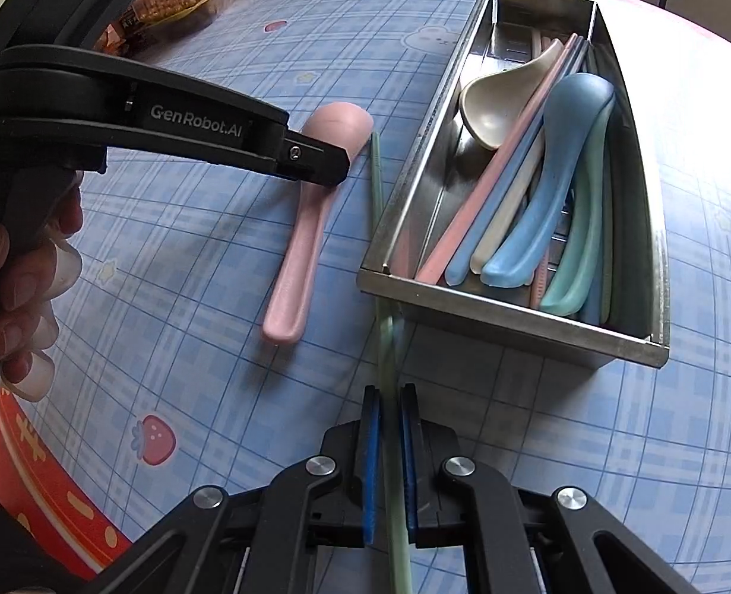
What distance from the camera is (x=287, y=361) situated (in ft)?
0.475

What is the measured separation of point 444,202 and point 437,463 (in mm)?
115

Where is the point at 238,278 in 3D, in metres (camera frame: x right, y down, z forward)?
(-0.061, -0.009, 0.167)

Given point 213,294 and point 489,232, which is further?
point 213,294

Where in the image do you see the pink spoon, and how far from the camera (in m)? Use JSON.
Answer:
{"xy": [301, 228], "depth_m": 0.160}

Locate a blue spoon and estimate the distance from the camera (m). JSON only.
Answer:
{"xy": [556, 163], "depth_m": 0.135}

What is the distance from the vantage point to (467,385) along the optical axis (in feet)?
0.417

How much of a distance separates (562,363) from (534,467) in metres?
0.041

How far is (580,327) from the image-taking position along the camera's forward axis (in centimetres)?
8.8

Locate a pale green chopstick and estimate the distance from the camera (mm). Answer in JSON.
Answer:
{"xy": [399, 549], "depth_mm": 103}

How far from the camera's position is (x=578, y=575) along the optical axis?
42 mm

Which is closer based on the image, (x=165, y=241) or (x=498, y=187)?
(x=498, y=187)

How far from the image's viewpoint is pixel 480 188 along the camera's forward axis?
0.479ft

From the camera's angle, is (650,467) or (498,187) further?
(498,187)

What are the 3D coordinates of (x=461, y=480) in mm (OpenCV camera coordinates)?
(21, 41, 72)

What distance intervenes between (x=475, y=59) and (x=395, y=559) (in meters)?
0.242

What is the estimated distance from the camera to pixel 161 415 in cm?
14.6

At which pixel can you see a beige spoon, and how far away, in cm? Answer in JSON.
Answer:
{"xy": [491, 110], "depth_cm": 15.6}

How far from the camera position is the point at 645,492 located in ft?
0.307

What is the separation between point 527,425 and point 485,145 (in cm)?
12.1

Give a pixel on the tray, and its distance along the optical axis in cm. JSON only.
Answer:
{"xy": [509, 323], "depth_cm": 9.3}

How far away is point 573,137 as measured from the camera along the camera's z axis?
0.133 meters
